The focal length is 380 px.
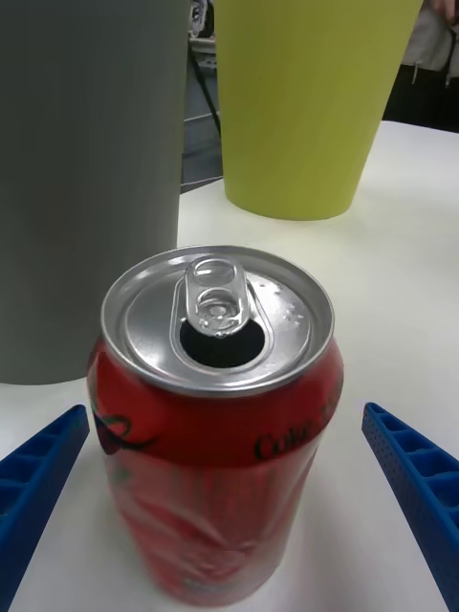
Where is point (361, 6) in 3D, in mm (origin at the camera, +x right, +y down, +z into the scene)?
(101, -228, 281)

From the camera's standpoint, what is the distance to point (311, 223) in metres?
0.411

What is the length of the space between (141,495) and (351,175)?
392 mm

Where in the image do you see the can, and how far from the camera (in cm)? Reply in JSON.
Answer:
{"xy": [217, 421], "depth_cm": 7.4}

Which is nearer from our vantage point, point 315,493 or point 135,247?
point 315,493

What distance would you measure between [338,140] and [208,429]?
354 millimetres

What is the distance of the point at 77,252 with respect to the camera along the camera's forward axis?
0.580ft

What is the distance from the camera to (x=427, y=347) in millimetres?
261

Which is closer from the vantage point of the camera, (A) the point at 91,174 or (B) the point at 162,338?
(B) the point at 162,338

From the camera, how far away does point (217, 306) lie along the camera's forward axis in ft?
0.305

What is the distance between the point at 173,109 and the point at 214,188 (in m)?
0.305

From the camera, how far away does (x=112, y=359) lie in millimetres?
81

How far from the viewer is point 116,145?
0.519 ft

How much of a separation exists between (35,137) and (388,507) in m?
0.217

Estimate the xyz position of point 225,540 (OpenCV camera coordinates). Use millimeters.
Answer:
(-1, 62, 99)

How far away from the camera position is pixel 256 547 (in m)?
0.110

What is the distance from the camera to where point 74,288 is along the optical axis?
0.615 ft
